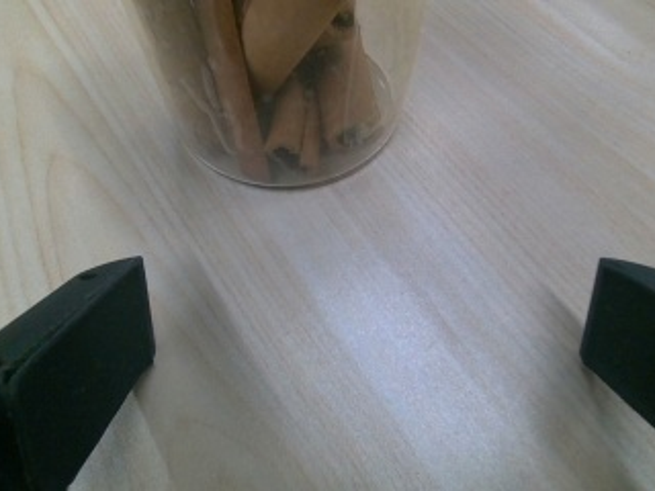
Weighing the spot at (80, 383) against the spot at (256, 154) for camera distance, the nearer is the spot at (80, 383).
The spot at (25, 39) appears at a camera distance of 5.6 in.
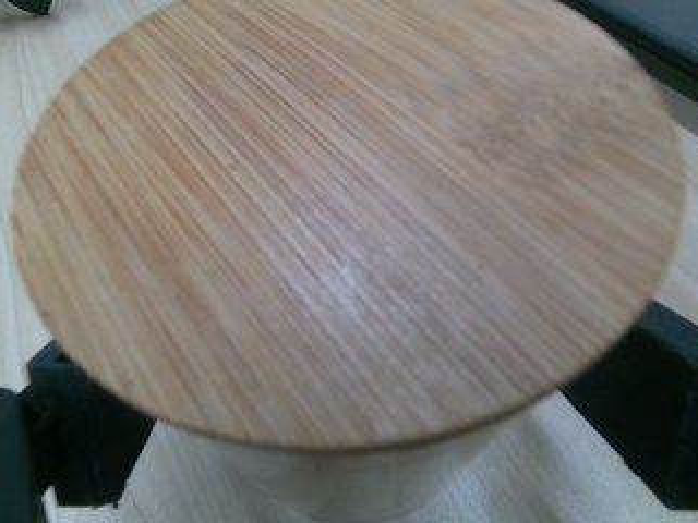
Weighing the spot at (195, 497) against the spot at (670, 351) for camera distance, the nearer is the spot at (670, 351).
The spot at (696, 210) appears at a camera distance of 5.8 in.
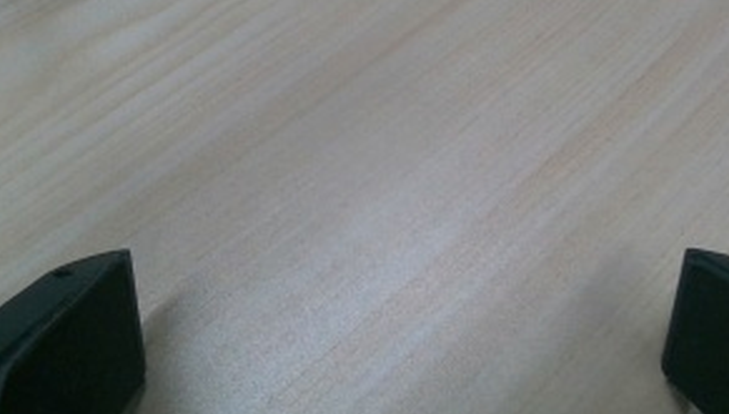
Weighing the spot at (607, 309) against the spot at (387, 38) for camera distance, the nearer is the spot at (607, 309).
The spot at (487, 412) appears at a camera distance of 3.8 in.
